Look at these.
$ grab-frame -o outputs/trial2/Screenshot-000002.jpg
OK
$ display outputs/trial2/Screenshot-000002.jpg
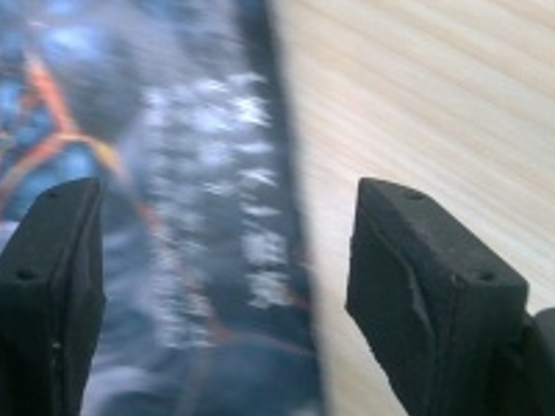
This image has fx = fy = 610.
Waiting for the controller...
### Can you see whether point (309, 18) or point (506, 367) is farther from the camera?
point (309, 18)

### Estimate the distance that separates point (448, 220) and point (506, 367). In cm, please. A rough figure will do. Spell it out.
two centimetres

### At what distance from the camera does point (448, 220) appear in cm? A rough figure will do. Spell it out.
nine centimetres

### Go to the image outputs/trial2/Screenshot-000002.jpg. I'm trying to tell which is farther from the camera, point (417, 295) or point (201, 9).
point (201, 9)

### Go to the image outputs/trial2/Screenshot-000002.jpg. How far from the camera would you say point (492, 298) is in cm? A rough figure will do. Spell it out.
seven centimetres

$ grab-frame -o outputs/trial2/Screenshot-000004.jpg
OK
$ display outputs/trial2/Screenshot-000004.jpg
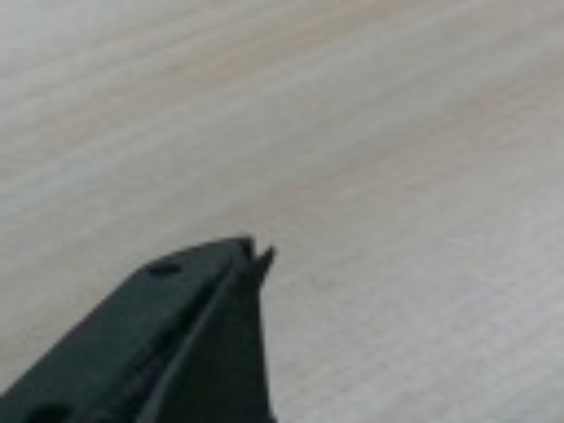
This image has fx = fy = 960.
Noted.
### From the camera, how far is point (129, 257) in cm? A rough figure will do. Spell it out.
fifteen centimetres

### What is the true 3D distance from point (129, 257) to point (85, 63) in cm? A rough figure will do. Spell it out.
four centimetres

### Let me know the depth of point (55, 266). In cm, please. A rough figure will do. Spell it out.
fifteen centimetres

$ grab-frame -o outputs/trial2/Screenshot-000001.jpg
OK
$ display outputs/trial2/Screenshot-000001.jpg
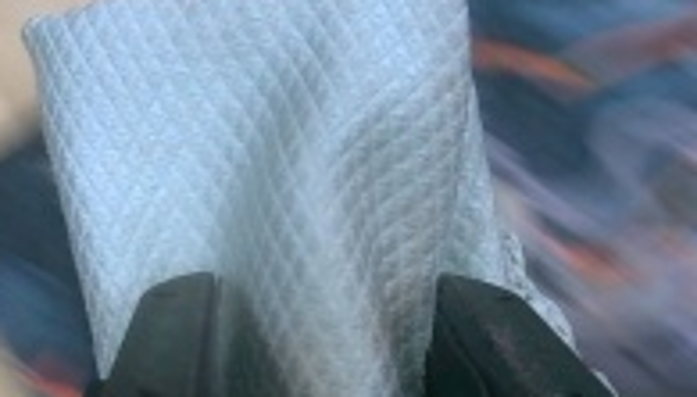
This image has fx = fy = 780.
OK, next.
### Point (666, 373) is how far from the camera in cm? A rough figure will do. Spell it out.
twelve centimetres

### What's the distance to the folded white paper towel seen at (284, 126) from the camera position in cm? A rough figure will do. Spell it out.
nine centimetres

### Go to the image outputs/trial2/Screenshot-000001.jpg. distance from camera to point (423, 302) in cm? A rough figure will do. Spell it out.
nine centimetres

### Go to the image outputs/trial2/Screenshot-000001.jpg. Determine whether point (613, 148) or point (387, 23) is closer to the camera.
point (387, 23)

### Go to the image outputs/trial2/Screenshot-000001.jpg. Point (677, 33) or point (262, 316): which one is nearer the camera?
point (262, 316)

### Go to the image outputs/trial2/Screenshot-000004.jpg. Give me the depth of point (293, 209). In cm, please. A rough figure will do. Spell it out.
fifteen centimetres

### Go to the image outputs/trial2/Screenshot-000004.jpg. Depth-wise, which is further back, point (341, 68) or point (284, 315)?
point (341, 68)

